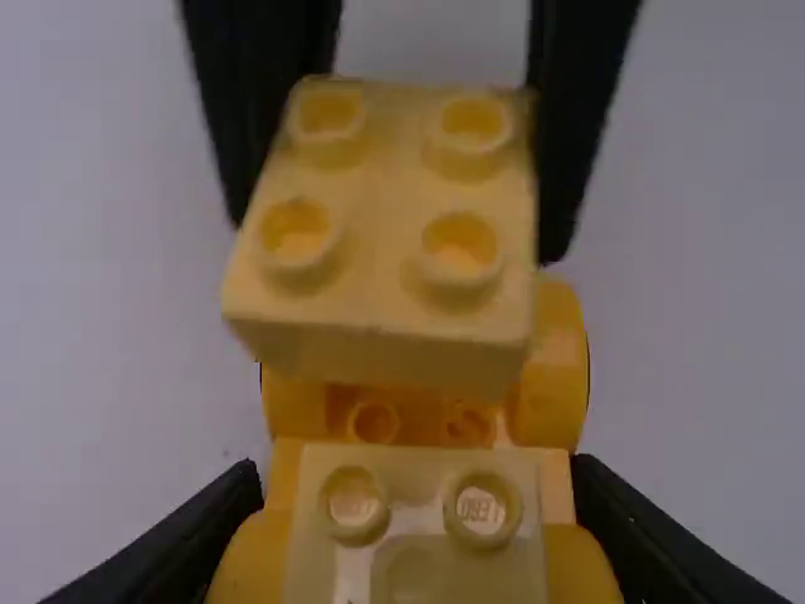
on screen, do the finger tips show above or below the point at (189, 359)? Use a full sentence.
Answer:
The finger tips appear below the point at (189, 359) in the picture.
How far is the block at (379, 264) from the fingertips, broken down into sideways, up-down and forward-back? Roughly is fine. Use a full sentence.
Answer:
Measured from the fingertips in the gripper frame, the block at (379, 264) lies 0 cm to the left, 5 cm up and 2 cm back.
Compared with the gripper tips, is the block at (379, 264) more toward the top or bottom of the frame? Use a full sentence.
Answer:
The block at (379, 264) is closer to the top edge than the gripper tips.
